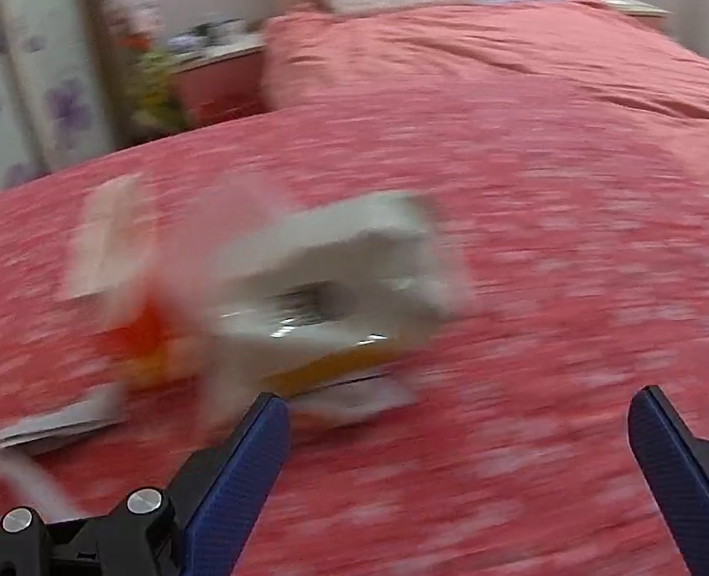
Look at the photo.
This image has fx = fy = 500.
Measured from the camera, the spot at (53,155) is 155 cm away.
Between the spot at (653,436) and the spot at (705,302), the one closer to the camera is the spot at (653,436).
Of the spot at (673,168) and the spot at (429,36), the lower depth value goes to the spot at (673,168).
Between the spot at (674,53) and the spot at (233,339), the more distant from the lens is the spot at (674,53).
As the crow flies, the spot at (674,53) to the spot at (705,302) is 159 cm.
